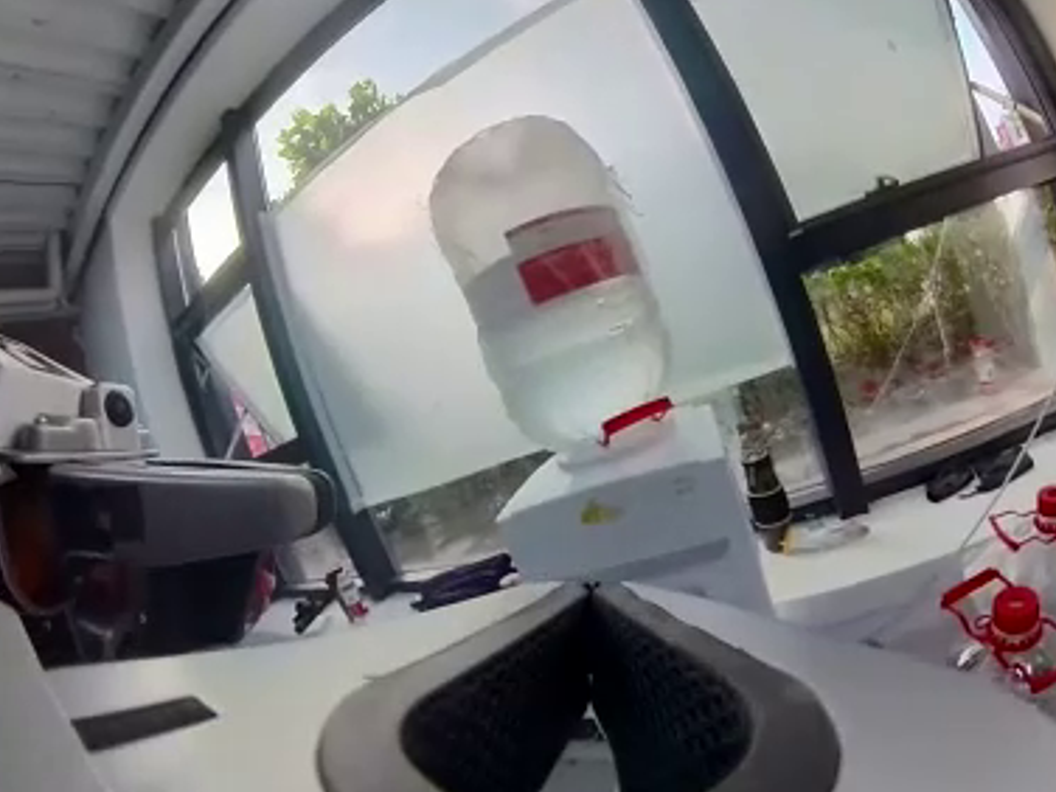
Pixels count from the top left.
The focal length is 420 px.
**Question:** Please check if the bottle at pixel (526, 212)'s width goes beyond 10 centimeters.
**Answer:** yes

